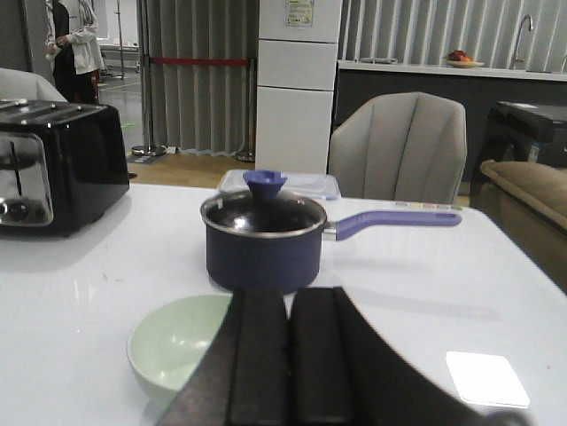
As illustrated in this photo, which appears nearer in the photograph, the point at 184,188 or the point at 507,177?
the point at 184,188

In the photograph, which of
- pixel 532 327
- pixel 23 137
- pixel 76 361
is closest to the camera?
pixel 76 361

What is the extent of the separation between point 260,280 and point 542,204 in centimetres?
115.8

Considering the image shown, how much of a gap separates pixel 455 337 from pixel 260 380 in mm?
491

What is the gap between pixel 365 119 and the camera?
1.622 meters

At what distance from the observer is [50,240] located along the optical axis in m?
0.681

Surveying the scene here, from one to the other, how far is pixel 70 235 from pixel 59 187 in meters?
0.089

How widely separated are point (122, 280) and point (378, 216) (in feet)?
1.156

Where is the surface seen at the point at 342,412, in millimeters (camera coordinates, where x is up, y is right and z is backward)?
(-36, 11, -77)

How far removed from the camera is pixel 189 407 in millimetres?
73

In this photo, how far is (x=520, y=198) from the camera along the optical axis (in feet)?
4.844

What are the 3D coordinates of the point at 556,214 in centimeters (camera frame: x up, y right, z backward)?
(-3.3, 79.8, -127.3)

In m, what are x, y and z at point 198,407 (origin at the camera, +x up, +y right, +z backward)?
(-0.034, -0.014, -0.073)

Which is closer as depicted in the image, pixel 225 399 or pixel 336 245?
pixel 225 399

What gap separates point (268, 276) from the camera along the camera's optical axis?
0.549 metres

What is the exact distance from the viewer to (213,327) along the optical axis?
0.465 m

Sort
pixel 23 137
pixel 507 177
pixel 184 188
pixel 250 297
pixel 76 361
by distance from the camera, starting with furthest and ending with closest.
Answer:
pixel 507 177
pixel 184 188
pixel 23 137
pixel 76 361
pixel 250 297

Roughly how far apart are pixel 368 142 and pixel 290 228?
3.785ft

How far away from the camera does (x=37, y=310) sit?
0.514 m

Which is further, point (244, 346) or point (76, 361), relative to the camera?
point (76, 361)

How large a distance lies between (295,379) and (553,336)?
0.554m

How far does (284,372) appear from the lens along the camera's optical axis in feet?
0.273

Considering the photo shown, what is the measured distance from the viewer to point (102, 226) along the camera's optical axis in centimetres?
73.8
